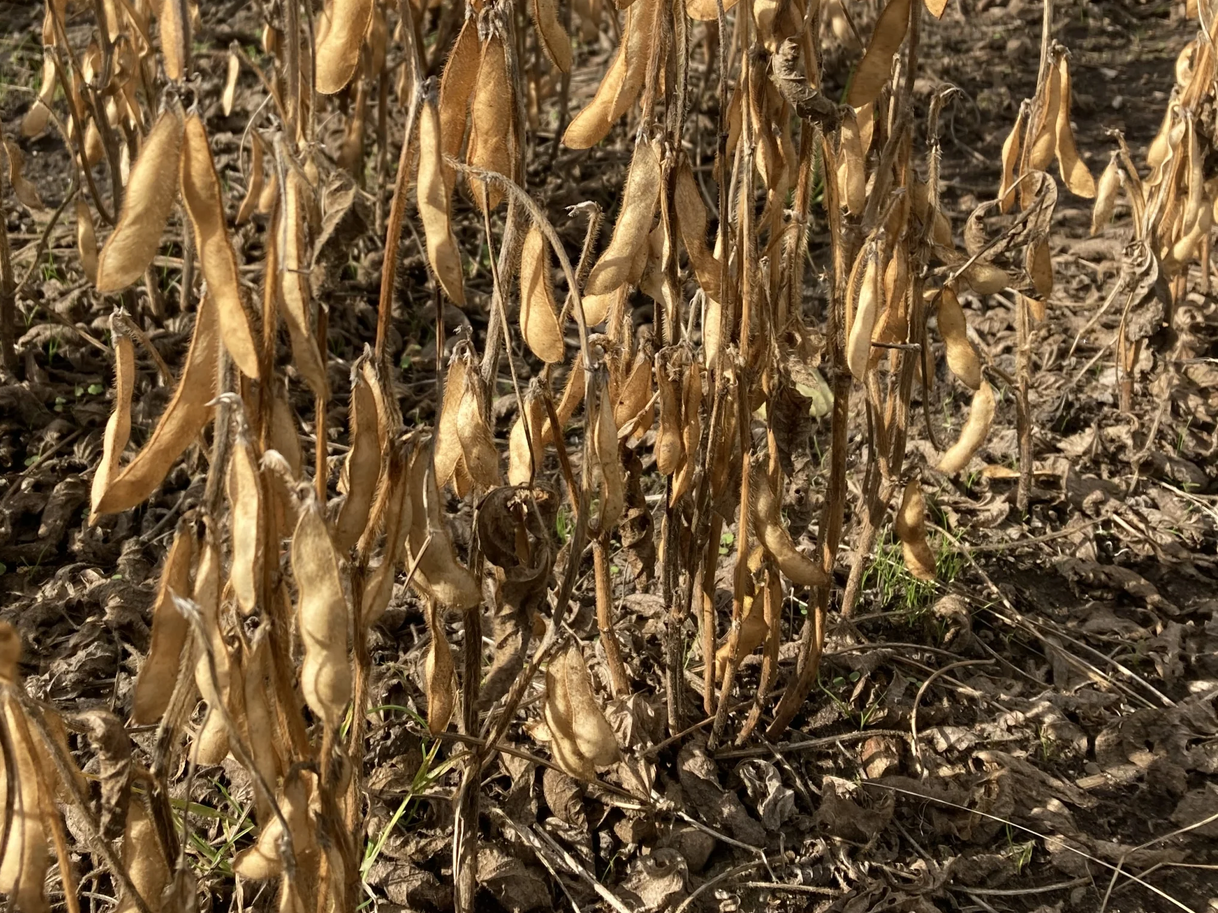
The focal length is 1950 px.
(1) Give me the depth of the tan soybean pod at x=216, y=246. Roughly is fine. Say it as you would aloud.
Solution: Thirty-nine centimetres
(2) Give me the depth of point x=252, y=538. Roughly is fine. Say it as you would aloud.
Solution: Forty-one centimetres
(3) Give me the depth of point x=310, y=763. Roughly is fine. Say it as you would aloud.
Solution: Forty-seven centimetres
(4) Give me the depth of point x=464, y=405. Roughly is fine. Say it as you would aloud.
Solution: Forty-seven centimetres
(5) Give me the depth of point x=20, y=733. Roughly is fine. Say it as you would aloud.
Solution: Forty-one centimetres
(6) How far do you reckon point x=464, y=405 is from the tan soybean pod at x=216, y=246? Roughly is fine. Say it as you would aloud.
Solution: Ten centimetres
